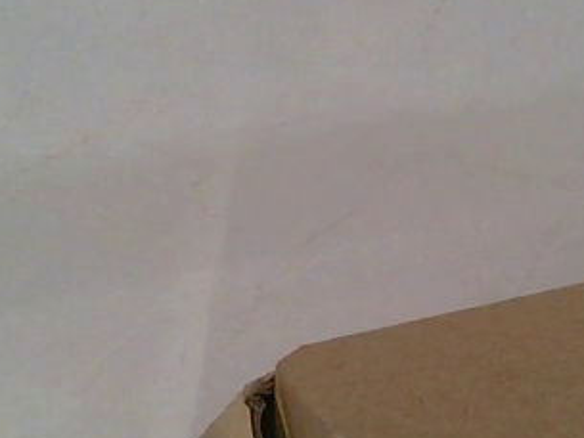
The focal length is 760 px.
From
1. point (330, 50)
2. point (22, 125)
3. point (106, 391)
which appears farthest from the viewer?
point (330, 50)

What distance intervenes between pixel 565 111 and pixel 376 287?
0.399ft

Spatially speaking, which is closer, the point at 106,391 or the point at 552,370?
the point at 552,370

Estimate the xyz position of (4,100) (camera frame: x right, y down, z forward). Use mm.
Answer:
(-100, -41, 275)

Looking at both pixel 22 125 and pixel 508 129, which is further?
pixel 508 129

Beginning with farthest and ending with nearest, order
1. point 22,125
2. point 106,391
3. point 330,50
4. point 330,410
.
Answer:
point 330,50 > point 22,125 > point 106,391 > point 330,410

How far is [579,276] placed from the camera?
0.30m

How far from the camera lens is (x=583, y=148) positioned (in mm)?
318

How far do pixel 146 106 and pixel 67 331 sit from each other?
88 mm

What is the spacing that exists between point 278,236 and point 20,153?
94mm

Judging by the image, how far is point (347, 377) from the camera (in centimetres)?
10.6

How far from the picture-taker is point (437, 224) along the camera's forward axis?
0.954 ft

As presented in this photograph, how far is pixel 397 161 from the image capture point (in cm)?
29.7

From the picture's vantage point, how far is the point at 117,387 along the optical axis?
24.7 centimetres

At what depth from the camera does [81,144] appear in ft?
0.90

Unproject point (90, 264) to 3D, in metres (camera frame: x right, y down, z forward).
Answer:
(-0.068, 0.016, 0.260)

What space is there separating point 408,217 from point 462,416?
199 millimetres

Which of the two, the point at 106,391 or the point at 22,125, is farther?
the point at 22,125

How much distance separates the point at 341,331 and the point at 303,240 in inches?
1.44

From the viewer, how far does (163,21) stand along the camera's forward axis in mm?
299

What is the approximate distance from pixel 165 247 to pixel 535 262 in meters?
0.14

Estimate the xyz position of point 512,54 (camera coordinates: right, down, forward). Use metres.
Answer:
(0.095, -0.071, 0.328)

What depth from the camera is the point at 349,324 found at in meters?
0.27
